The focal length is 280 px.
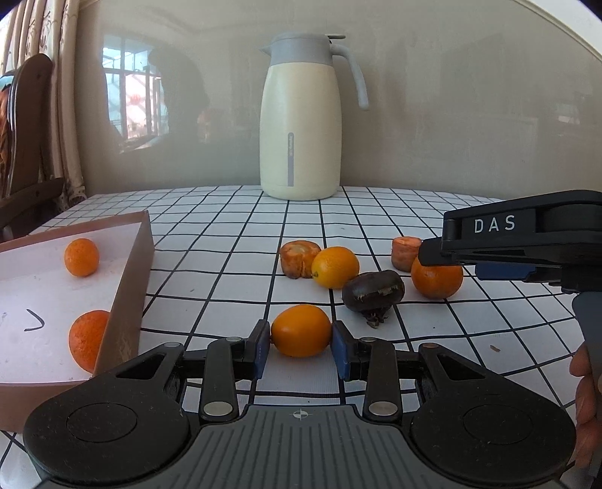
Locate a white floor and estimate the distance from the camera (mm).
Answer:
[207, 286], 222 mm

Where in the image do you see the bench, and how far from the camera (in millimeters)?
[233,241], 297 millimeters

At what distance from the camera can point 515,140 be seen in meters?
0.47

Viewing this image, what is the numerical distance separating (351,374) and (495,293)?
19.2 cm

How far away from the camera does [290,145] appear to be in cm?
37.8

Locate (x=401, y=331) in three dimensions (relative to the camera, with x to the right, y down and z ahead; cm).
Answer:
(6.7, 4.8, 17.7)

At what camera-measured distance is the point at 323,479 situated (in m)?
0.04

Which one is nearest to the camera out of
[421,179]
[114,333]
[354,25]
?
[114,333]

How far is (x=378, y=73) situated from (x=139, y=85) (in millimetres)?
495

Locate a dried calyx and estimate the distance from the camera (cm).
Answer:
[373,290], 17.3 cm

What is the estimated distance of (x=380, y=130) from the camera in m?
0.49

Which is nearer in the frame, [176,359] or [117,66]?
[176,359]

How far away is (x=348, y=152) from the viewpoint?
1.674 ft

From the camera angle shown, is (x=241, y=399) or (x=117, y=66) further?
(x=117, y=66)

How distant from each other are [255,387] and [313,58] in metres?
0.41

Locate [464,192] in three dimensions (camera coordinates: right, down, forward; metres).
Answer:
(0.359, -0.148, 0.532)

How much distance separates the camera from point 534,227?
75 millimetres

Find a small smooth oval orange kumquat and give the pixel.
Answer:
(301, 330)

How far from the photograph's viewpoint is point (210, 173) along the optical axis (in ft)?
1.77

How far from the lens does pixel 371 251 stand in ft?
0.92

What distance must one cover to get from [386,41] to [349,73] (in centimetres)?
11.0
